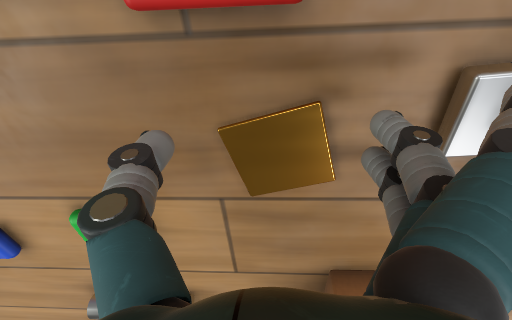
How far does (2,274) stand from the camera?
36.2 cm

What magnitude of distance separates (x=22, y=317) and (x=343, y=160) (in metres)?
0.65

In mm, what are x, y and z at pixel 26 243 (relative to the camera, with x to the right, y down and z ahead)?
(-273, 99, 305)

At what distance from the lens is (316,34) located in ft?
0.47

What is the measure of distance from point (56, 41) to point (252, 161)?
0.476ft

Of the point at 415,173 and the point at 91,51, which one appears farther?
the point at 91,51

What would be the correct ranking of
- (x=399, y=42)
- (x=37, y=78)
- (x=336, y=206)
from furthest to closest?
(x=336, y=206), (x=37, y=78), (x=399, y=42)

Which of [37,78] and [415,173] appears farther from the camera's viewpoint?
[37,78]

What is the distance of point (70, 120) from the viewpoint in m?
0.19

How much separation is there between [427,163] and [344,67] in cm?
8.3

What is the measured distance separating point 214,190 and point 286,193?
0.212 ft

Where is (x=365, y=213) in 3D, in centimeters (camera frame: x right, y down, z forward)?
(10.3, 5.0, 24.0)

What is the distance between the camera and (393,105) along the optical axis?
0.17 metres

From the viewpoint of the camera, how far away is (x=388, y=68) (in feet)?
0.51

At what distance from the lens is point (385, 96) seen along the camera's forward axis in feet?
0.54

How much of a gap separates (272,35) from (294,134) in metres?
0.07

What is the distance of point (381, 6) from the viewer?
0.13 metres

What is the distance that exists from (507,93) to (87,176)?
28.0cm

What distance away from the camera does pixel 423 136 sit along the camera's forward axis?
0.11m

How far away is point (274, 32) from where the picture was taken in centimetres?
14.4

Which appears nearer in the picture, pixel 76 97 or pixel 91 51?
pixel 91 51

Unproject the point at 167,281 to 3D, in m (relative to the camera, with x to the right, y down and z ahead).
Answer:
(-0.026, 0.036, 0.076)

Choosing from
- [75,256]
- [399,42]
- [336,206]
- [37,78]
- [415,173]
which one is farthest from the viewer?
[75,256]
